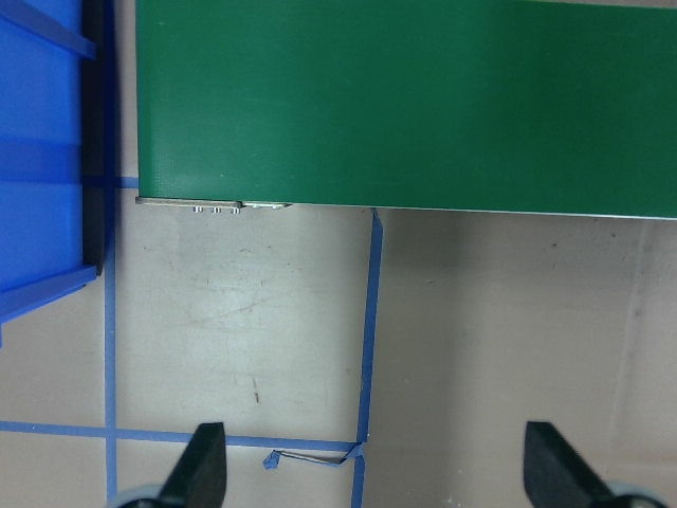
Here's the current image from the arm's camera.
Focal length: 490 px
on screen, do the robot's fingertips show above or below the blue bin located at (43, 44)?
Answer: Below
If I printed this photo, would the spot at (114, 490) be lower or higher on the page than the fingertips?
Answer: Lower
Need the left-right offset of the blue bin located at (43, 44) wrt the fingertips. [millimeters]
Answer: Left 231 millimeters
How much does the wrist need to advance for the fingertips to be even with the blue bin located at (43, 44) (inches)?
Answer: 8.5 inches
